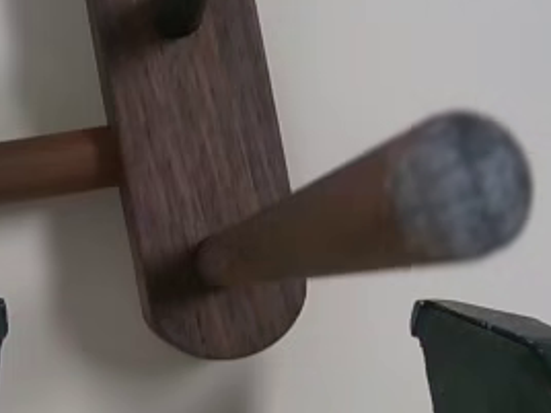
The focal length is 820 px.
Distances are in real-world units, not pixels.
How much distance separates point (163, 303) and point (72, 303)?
0.016 metres

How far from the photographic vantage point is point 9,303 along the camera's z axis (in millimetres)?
119

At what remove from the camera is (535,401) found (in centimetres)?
8.1

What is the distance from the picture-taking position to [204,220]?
4.69 inches

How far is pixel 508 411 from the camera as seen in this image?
0.086m

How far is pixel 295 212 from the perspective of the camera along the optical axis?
0.212 feet

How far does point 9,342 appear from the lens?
0.118 m

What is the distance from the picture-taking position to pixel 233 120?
123 millimetres

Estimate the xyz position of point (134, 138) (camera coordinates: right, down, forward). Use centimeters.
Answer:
(-2.1, -1.0, 11.9)

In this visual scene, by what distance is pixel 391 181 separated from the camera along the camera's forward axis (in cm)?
5.0

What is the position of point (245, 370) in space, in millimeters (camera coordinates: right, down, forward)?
(-5, 26, 126)

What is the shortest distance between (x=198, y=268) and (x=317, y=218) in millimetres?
58

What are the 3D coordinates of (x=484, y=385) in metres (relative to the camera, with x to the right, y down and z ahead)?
(0.022, 0.020, 0.092)

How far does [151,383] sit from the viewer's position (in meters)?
0.122
